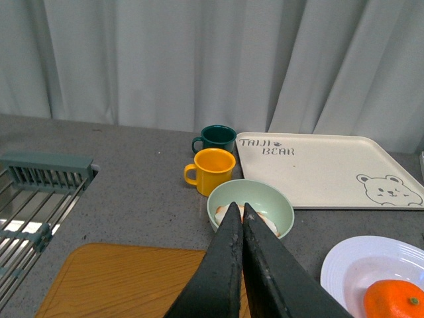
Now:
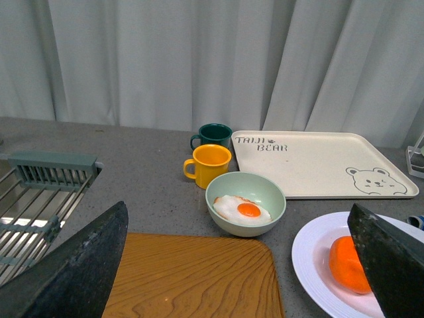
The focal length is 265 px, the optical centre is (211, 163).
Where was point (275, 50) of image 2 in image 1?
[284, 48]
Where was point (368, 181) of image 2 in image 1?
[381, 189]
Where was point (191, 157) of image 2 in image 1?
[192, 161]
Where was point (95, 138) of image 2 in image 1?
[92, 138]
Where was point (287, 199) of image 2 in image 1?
[295, 209]
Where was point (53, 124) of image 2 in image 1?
[48, 122]
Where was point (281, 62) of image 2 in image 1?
[290, 61]
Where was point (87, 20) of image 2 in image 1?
[83, 12]
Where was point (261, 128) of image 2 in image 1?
[267, 130]
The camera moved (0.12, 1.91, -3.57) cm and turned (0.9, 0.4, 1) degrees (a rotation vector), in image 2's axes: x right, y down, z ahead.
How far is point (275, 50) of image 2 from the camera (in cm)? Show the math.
Match in image 1: (284, 48)
Lens distortion: small
Without the rotation = (284, 48) rotated by (-0.9, -0.4, -1) degrees = (280, 52)
Shift in x = 280 - 275 = 5 px, too small to triangulate
Estimated depth ≈ 64.2 cm
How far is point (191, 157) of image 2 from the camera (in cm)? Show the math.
Match in image 1: (192, 161)
Lens distortion: small
Without the rotation = (192, 161) rotated by (-0.9, -0.4, -1) degrees = (190, 166)
Shift in y = 166 - 157 = 9 px, too small to triangulate
Estimated depth ≈ 65.2 cm
